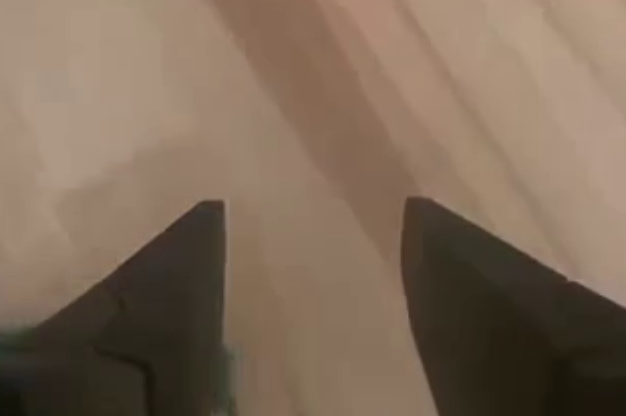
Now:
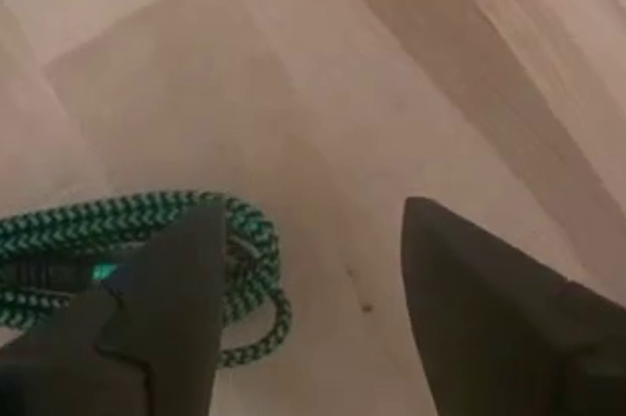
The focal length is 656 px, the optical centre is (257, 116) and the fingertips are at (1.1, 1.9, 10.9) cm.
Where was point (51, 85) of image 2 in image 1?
[58, 220]
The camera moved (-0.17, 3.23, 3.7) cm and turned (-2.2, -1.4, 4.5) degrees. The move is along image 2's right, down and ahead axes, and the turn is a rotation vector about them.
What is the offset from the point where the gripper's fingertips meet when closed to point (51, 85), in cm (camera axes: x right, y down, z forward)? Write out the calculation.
Match in image 1: (58, 220)
Lens distortion: small
Without the rotation = (58, 220) rotated by (2.2, 1.4, -4.5) degrees = (84, 208)
Shift in y = 208 - 85 = 123 px
Pixels from centre = 208 - 116 = 92 px
Depth = (focal length × move down - pixels from centre × move ahead) / shift = (656 × 3.23 - 92 × 3.7) / 123 = (2118.88 - 340.4) / 123 = 1778.48 / 123 = 14.5 cm
Right of the camera = (x - centre x) × depth / focal length = (51 - 257) × 14.5 / 656 = -4.6 cm
Down from the camera = (y - centre y) × depth / focal length = (85 - 116) × 14.5 / 656 = -0.7 cm
From the fingertips = (right, down, depth) - fingertips = (-4.6, -0.7, 14.5) - (1.1, 1.9, 10.9) = (-5.7, -2.6, 3.6) cm
Between the fingers? no
